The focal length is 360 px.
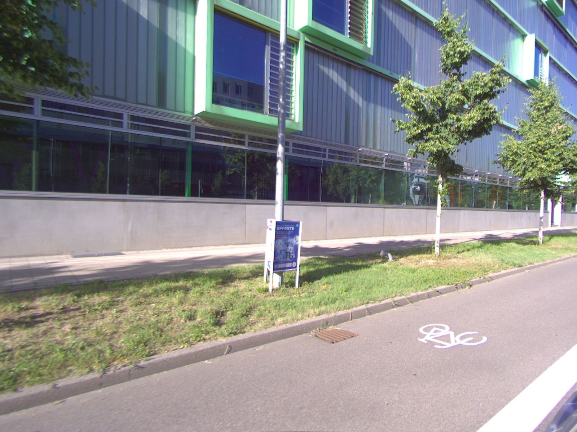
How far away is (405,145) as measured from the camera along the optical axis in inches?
689

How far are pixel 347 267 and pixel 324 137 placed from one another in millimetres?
7197

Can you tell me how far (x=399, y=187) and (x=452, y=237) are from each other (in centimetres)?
825

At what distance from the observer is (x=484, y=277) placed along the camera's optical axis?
784 centimetres

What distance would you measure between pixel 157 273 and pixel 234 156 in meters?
10.7

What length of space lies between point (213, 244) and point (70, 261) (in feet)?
13.7

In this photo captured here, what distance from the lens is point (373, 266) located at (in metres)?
8.61

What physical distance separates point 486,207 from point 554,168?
8.07 metres

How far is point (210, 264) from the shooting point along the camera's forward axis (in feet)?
26.3

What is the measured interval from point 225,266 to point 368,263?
3.54 meters

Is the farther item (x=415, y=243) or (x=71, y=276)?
(x=415, y=243)

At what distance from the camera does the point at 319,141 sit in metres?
13.9

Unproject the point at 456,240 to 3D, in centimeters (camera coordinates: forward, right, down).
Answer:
(1515, 721, 101)

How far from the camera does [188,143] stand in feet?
35.4

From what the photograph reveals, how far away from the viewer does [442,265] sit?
30.4 ft

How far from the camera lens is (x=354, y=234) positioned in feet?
50.3

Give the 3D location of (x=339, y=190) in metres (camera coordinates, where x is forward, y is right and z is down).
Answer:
(79.51, 11.47, -5.48)

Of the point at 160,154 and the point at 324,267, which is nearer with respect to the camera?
the point at 324,267

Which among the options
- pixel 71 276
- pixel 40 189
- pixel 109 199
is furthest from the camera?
pixel 109 199

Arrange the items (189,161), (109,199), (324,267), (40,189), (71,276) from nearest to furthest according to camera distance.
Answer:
(71,276)
(324,267)
(40,189)
(109,199)
(189,161)

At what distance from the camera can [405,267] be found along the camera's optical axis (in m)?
8.54

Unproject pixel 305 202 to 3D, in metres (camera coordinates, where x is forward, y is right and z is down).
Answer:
(13.51, 0.65, -0.51)

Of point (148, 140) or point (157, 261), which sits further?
point (148, 140)
